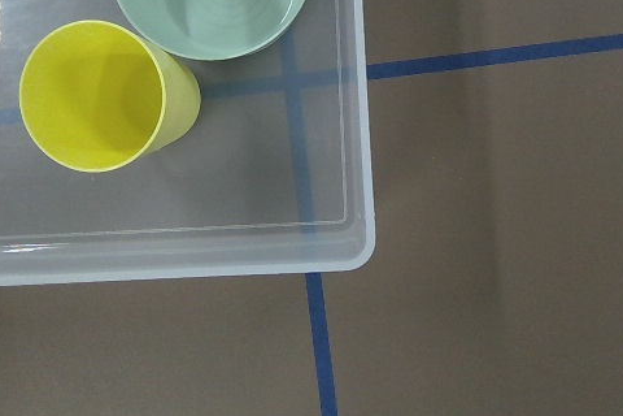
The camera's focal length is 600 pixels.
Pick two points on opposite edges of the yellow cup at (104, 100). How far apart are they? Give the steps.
Actual size ≈ 8.2 cm
Endpoints: (67, 166), (141, 38)
Size in pixels = √((141 − 67)² + (166 − 38)²) = 148 px
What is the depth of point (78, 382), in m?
0.377
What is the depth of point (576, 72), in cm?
39.7
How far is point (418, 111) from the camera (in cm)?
39.3
